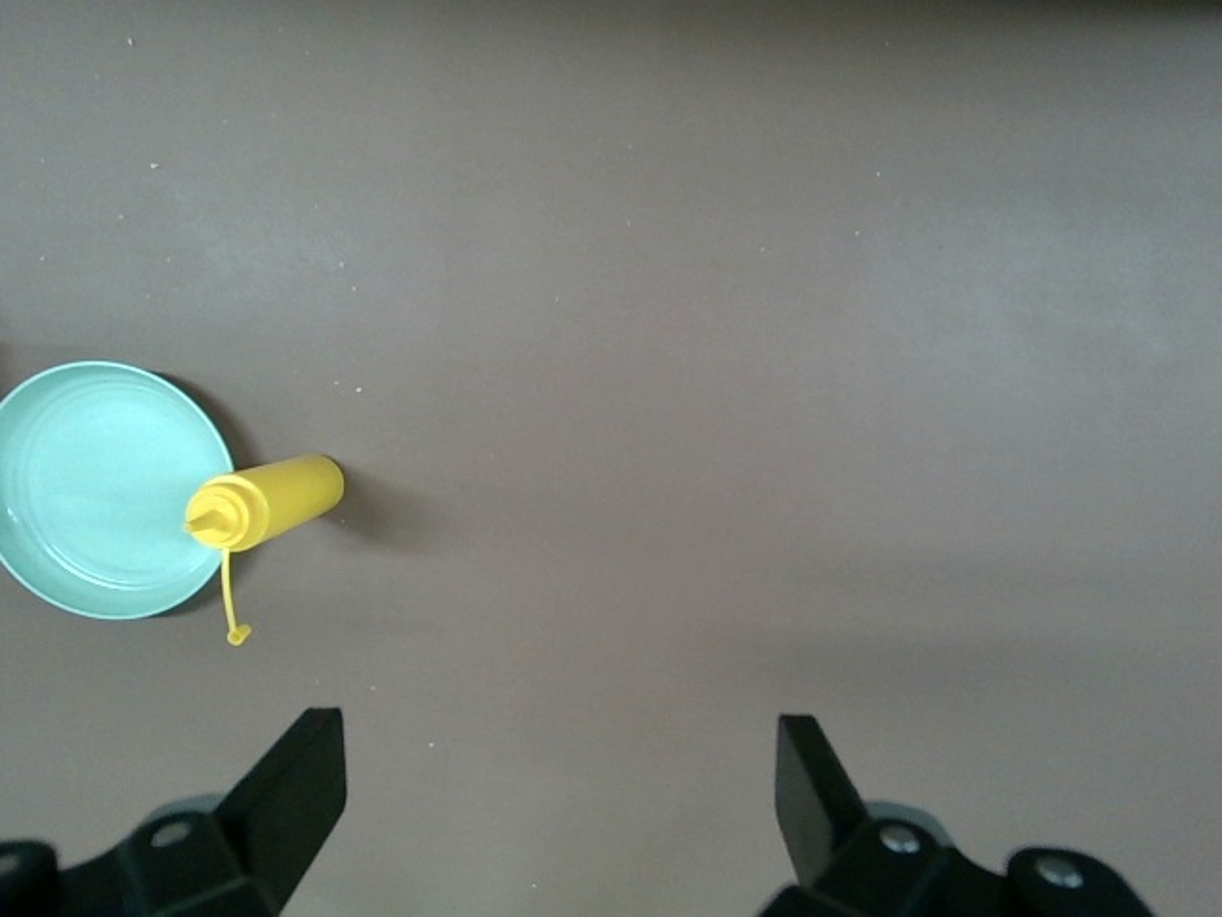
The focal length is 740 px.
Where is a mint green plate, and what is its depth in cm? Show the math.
Position in the image: (107, 449)
Opposite edges: (116, 363), (116, 618)
Size in the image = 618 - 363 = 255 px
Physical size ≈ 19.6 cm
Depth = focal length × physical size / size in the image = 740 × 19.6 / 255 = 56.9 cm
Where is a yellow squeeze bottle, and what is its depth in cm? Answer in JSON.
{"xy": [249, 507], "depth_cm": 43.6}
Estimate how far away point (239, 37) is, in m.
0.538
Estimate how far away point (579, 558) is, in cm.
58.7
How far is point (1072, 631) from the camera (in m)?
0.596
